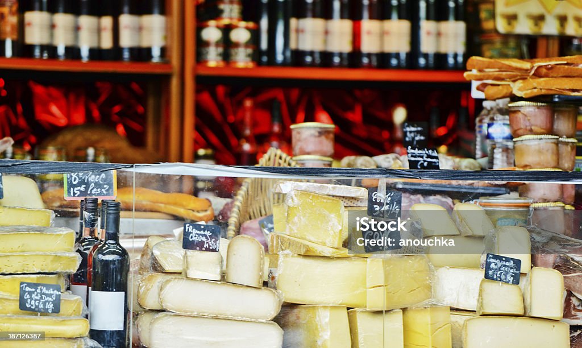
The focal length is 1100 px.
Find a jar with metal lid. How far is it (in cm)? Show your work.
Position in the image: (506, 210)
Endpoints: (477, 203), (529, 214)
Span in pixels = √((529 − 477)² + (214 − 203)²) = 53 px
Real span ≈ 11.2 cm
Depth = focal length × real span / span in pixels = 1100 × 11.2 / 53 = 232.5 cm
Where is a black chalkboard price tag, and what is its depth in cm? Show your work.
Position in the image: (90, 185)
Endpoints: (63, 186), (116, 183)
Span in pixels = √((116 − 63)² + (186 − 183)²) = 53 px
Real span ≈ 10.7 cm
Depth = focal length × real span / span in pixels = 1100 × 10.7 / 53 = 222.1 cm
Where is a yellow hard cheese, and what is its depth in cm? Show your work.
Position in the image: (315, 218)
Endpoints: (285, 199), (343, 239)
Span in pixels = √((343 − 285)² + (239 − 199)²) = 70 px
Real span ≈ 14.2 cm
Depth = focal length × real span / span in pixels = 1100 × 14.2 / 70 = 223.1 cm
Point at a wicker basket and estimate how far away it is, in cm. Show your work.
Position in the image: (258, 193)
Endpoints: (228, 239), (283, 152)
Span in pixels = √((283 − 228)² + (239 − 152)²) = 103 px
Real span ≈ 21.1 cm
Depth = focal length × real span / span in pixels = 1100 × 21.1 / 103 = 225.3 cm
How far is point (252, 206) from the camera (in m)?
2.267
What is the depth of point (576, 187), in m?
2.264
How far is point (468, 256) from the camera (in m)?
2.277
